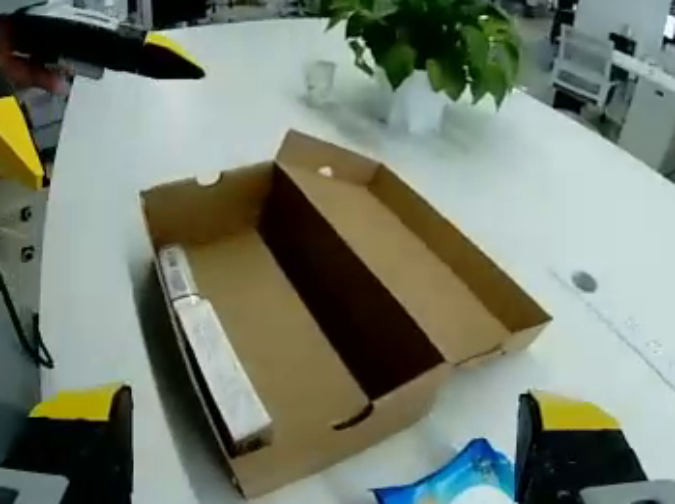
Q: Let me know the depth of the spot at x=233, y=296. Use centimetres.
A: Maybe 39.6 centimetres.
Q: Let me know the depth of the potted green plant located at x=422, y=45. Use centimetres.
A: Maybe 58.9 centimetres.
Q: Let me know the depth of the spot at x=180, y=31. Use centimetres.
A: Maybe 134.5 centimetres.
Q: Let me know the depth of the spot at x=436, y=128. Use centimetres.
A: Maybe 76.9 centimetres.
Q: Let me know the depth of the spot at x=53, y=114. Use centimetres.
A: Maybe 193.5 centimetres.
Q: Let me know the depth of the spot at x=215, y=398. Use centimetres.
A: Maybe 24.9 centimetres.
